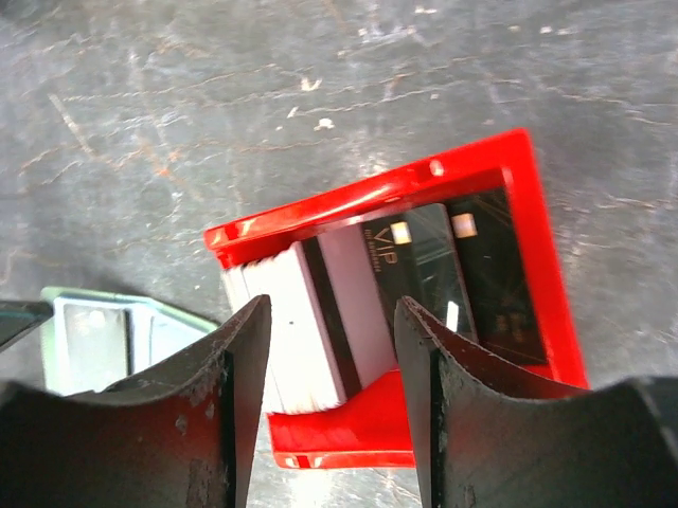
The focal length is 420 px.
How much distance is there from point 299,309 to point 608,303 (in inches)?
5.89

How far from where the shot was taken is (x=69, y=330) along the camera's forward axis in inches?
13.10

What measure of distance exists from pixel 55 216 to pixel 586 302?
1.354 feet

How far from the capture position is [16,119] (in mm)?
364

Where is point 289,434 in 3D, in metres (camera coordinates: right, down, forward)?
(-0.024, 0.090, 0.208)

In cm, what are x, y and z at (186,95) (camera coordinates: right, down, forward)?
(-10.2, -10.8, 27.9)

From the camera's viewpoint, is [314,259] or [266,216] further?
[314,259]

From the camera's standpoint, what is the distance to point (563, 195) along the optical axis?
19.7 centimetres

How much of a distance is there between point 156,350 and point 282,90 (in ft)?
0.74

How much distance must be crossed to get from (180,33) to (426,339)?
26.9 cm

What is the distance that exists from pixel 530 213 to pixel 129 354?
1.078 feet

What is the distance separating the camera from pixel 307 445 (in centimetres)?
19.7

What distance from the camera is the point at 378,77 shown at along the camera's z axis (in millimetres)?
223

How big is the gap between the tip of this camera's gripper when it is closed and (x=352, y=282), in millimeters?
78

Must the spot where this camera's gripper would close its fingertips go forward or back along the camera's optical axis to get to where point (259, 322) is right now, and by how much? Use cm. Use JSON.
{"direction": "back", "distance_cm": 2.0}

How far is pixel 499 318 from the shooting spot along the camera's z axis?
0.20 metres

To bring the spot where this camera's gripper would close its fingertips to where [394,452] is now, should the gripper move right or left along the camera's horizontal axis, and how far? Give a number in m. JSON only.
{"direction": "right", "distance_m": 0.026}

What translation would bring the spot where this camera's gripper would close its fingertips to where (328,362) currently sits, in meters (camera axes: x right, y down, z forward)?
(-0.002, 0.036, 0.059)

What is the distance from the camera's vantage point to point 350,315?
0.22m

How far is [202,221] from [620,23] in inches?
10.16

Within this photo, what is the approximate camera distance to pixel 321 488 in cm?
29.8

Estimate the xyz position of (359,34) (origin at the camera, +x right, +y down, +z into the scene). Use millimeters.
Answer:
(12, -119, 222)

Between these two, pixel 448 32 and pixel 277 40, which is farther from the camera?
pixel 277 40

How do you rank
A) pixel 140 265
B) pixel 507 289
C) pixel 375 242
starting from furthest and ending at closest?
1. pixel 140 265
2. pixel 375 242
3. pixel 507 289

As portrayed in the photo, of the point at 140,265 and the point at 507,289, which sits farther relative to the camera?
the point at 140,265

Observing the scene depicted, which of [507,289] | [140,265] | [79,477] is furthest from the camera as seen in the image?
[140,265]

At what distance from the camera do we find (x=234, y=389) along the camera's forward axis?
98 millimetres
